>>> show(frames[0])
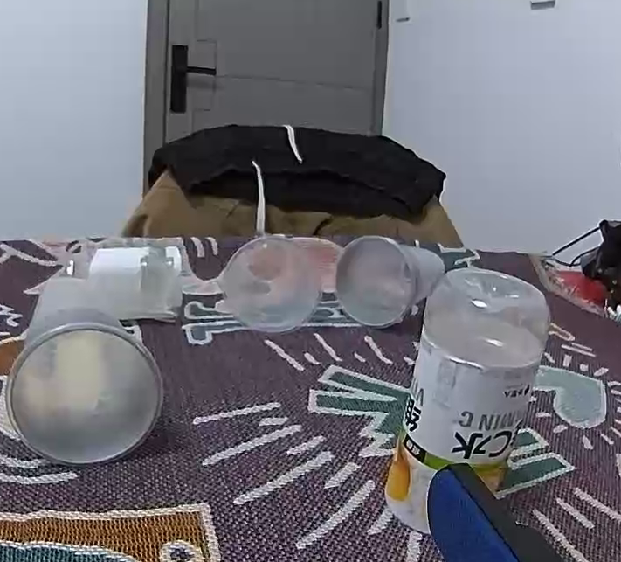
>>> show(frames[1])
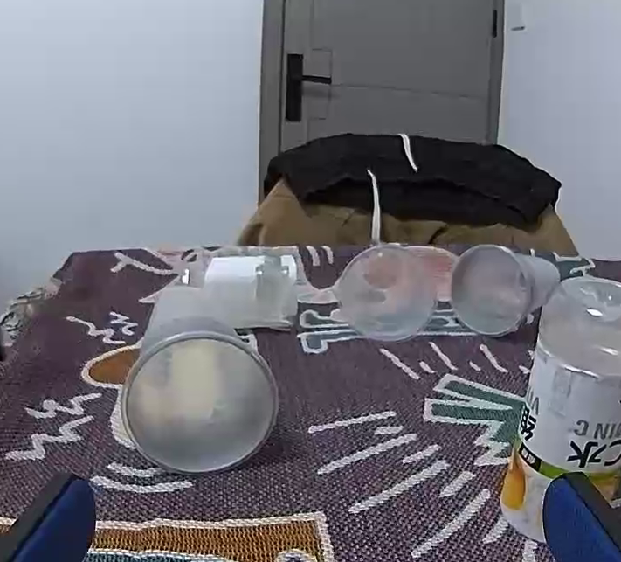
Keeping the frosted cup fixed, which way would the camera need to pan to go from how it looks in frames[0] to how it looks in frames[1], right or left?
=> left
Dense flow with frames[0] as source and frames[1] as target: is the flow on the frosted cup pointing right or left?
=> right
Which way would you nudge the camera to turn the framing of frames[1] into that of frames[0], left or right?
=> right
